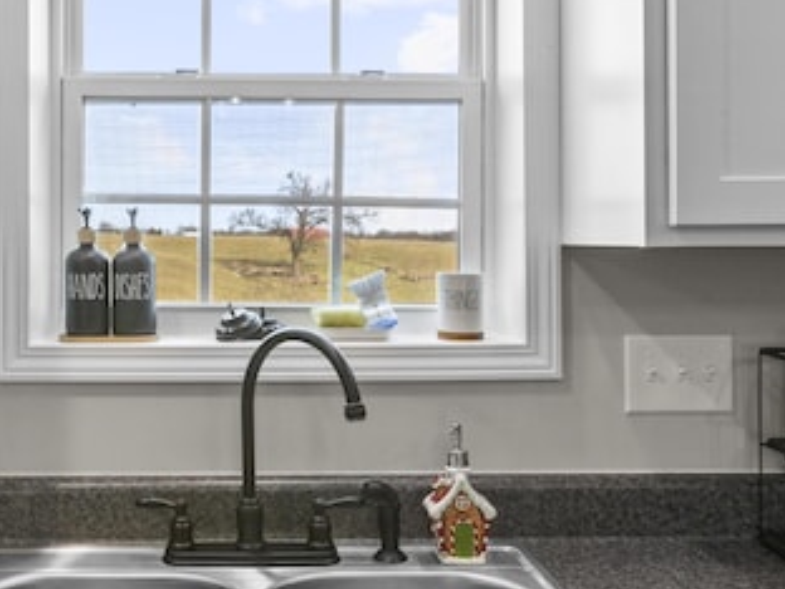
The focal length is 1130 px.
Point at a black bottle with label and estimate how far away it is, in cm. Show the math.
Location: (86, 285)
Edges: (86, 207), (86, 336)
Size in pixels = 336 − 207 = 129 px
Physical size ≈ 20.4 cm
Depth = focal length × physical size ÷ size in pixels = 1130 × 20.4 ÷ 129 = 178.7 cm
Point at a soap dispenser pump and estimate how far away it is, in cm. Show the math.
Location: (459, 509)
Edges: (451, 426), (464, 562)
Size in pixels = √((464 − 451)² + (562 − 426)²) = 137 px
Physical size ≈ 19.2 cm
Depth = focal length × physical size ÷ size in pixels = 1130 × 19.2 ÷ 137 = 158.4 cm
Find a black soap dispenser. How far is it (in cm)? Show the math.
Location: (134, 288)
Edges: (132, 207), (137, 336)
Size in pixels = √((137 − 132)² + (336 − 207)²) = 129 px
Physical size ≈ 20.5 cm
Depth = focal length × physical size ÷ size in pixels = 1130 × 20.5 ÷ 129 = 179.6 cm
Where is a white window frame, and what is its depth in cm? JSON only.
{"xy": [506, 89], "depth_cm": 182.4}
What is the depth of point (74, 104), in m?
1.89
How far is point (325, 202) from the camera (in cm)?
191.6
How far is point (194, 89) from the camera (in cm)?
188.8
